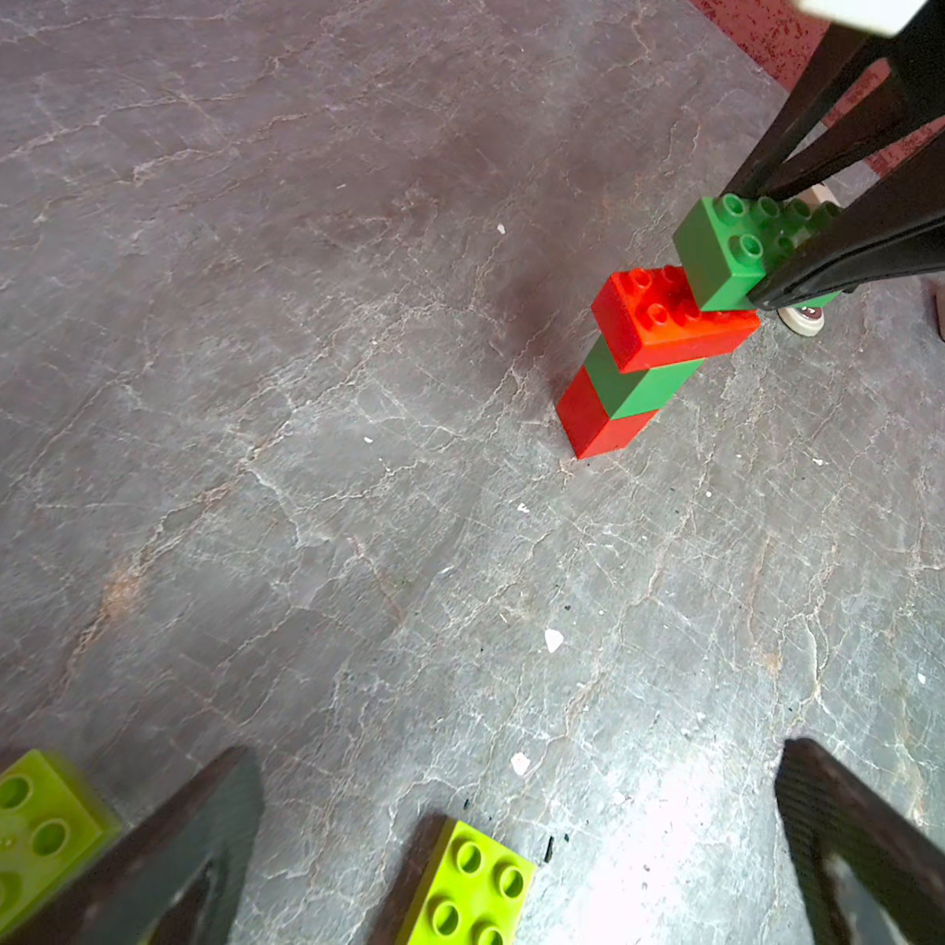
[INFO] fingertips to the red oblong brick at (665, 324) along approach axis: 138 millimetres.
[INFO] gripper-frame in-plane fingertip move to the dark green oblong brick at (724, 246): 70 millimetres to the right, then 70 millimetres up.
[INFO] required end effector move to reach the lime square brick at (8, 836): 140 millimetres to the left, then 61 millimetres down, then 24 millimetres forward.
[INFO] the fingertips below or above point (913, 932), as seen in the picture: Above.
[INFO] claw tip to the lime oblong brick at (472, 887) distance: 112 millimetres.
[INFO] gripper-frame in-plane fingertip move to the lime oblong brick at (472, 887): 16 millimetres to the left, then 105 millimetres down.
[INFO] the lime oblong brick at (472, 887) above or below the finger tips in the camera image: Below.
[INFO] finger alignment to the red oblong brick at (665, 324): 55 millimetres to the right, then 43 millimetres up.
